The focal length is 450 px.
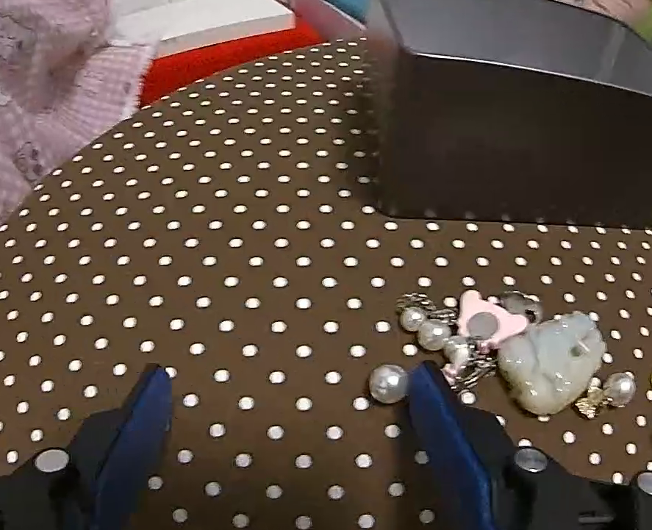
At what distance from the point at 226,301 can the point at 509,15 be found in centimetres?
19.0

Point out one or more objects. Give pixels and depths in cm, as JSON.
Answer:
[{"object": "round brown white-dotted table", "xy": [217, 240], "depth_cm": 16.2}, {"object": "pale green carved jade pendant", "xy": [555, 362], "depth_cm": 12.7}, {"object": "loose white pearl", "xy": [387, 384], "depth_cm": 12.7}]

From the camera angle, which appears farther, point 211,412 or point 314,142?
point 314,142

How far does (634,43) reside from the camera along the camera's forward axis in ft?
0.569

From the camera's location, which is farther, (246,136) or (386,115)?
(246,136)

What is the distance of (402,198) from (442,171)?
19 mm

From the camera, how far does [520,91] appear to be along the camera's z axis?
0.127 metres

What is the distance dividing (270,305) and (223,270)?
2.2 centimetres

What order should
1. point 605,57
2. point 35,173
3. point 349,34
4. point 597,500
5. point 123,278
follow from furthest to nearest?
1. point 349,34
2. point 35,173
3. point 605,57
4. point 123,278
5. point 597,500

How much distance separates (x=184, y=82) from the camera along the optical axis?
1013 millimetres

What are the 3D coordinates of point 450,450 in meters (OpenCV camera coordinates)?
(0.026, 0.038, 0.085)

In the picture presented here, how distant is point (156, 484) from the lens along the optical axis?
0.108 metres

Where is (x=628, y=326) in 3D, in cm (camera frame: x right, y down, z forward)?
(11.8, 2.4, 14.6)

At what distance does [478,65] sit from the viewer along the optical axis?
0.396ft

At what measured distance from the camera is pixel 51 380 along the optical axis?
123 millimetres

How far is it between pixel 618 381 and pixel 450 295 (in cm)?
6.7

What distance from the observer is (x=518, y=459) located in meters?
0.074

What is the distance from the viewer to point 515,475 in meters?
0.071
